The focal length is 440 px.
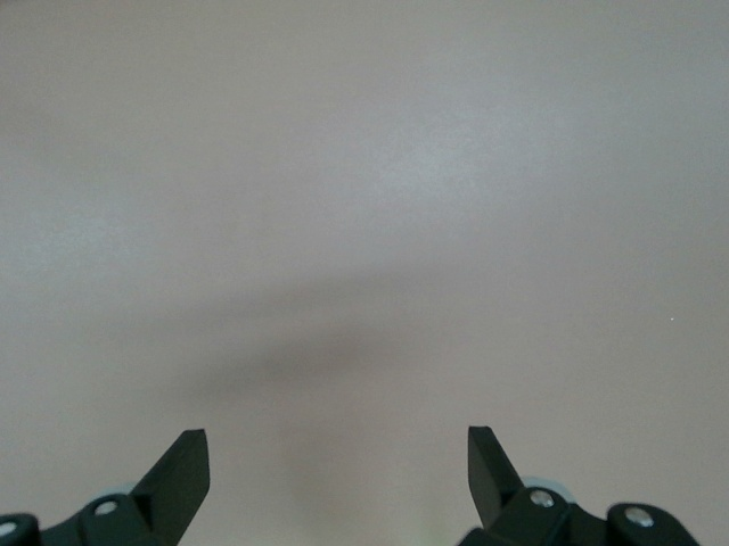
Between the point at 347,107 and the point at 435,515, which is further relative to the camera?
the point at 435,515

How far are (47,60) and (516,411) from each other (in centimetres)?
81.2

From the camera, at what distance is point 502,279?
60.6 centimetres

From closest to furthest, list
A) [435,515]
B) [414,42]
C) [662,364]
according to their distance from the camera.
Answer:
[414,42], [662,364], [435,515]

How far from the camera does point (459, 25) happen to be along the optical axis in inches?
22.27

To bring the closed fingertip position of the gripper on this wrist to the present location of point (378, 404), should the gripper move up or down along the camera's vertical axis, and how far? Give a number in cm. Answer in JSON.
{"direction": "down", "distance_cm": 12.8}

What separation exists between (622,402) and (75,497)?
2.735 feet

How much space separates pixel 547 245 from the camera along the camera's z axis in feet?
1.96

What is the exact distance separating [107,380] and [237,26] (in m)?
0.54

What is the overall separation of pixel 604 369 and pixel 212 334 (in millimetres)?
559

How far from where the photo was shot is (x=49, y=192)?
24.29 inches

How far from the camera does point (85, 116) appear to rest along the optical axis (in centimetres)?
60.1

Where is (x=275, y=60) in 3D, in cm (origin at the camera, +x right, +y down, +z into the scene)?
(-12.2, -28.4, 58.1)

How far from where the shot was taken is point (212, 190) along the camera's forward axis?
23.91 inches

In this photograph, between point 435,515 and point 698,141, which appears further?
point 435,515

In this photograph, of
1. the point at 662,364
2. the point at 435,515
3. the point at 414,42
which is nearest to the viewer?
the point at 414,42

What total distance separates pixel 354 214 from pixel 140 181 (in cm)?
30.2

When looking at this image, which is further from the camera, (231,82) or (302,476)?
(302,476)

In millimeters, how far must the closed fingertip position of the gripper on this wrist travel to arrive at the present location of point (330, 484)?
556

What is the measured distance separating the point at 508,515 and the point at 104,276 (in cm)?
67.1

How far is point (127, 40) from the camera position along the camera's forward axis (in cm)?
58.6

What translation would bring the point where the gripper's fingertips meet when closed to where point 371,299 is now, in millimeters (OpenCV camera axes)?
(17, -25, 453)

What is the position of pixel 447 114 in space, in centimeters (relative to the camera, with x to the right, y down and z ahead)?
(10.6, -21.3, 58.1)

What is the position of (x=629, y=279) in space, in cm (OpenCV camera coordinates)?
(35.9, 0.6, 59.9)

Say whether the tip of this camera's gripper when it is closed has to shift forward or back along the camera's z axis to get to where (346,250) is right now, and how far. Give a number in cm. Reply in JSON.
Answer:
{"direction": "forward", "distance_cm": 44.6}

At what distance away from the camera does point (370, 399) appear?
63.7cm

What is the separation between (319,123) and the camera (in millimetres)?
590
